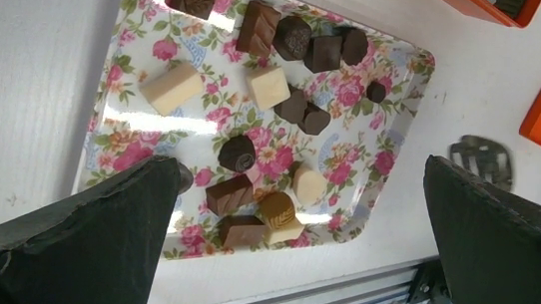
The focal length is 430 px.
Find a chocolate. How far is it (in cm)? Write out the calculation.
Position in the image: (262, 17)
Endpoints: (251, 54), (265, 3)
Apparent span = √((265 − 251)² + (54 − 3)²) = 53 px
Actual span ≈ 3.6 cm
Depth = focal length × actual span ÷ apparent span = 430 × 3.6 ÷ 53 = 29.2 cm
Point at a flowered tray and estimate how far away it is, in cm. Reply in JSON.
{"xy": [162, 38], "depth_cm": 27.4}
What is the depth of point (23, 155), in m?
0.257
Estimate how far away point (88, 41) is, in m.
0.252
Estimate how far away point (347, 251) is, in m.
0.494
